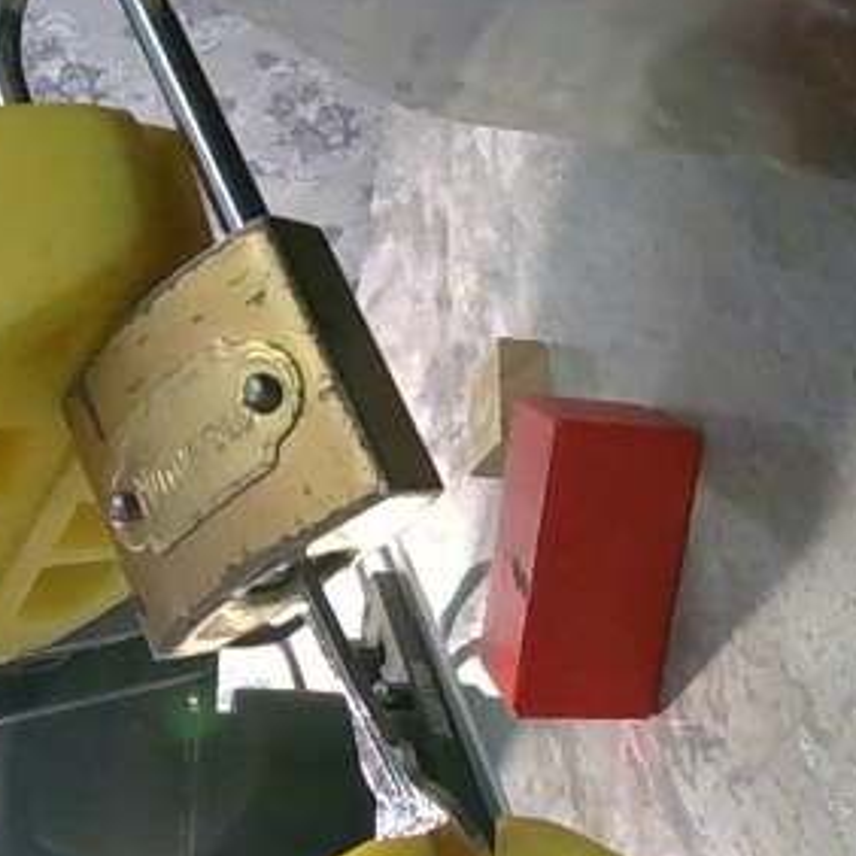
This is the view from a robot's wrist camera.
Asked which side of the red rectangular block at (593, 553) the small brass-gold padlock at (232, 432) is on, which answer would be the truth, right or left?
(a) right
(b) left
b
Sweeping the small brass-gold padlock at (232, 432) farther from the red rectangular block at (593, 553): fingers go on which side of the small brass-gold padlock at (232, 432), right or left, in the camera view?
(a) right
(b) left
a
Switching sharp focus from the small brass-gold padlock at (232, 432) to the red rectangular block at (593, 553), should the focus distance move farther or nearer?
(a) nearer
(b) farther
b
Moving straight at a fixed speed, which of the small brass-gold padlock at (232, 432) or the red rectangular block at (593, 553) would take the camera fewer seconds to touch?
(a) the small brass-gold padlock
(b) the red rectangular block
a
